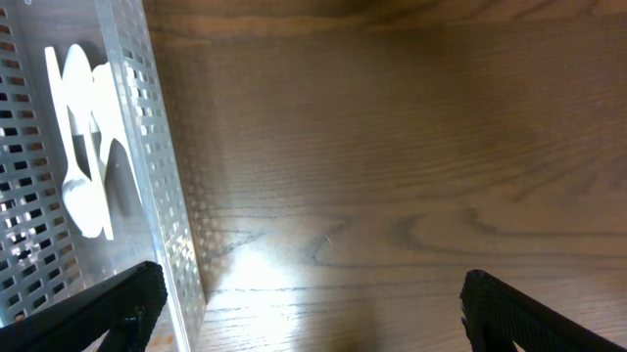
How far are the pincers' tips from the white plastic spoon located at x=76, y=189 in centimetres? Tell me briefly.
Looks like 28 centimetres.

Estimate the distance from the fingertips to the white perforated container located at x=55, y=262. Measure in centimetres. Tell me briefly.
About 28 centimetres straight-line.

